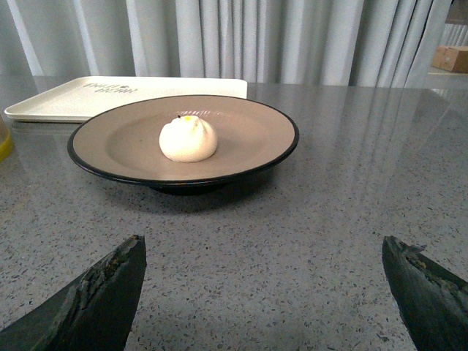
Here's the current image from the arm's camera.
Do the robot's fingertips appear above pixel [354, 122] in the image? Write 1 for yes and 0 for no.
0
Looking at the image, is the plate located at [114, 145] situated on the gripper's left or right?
left
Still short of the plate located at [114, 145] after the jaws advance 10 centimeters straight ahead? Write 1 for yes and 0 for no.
1
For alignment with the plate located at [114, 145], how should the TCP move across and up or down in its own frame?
left by 13.4 centimeters and down by 5.2 centimeters
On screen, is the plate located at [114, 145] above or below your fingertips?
above
